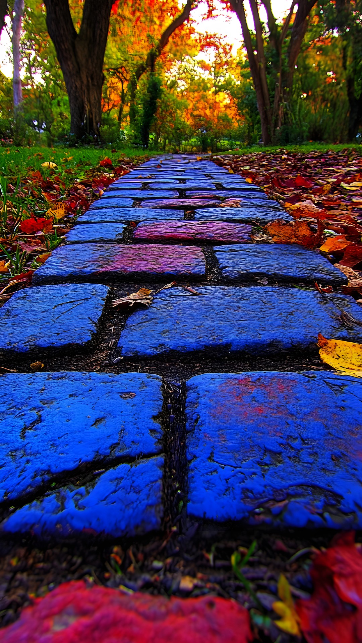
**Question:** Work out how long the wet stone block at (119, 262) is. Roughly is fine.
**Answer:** 20 cm

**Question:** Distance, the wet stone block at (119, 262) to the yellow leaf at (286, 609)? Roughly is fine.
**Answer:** 39 cm

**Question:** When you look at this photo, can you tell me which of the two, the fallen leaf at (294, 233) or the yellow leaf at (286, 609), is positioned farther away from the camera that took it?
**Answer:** The fallen leaf

